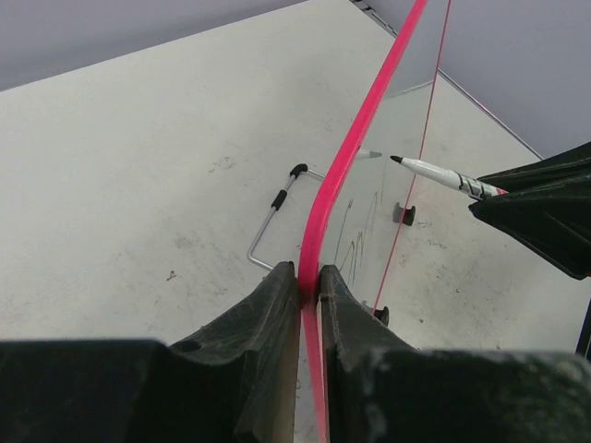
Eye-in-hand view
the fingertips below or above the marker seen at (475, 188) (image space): below
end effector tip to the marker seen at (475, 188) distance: 13 cm
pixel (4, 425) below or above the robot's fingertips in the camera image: below
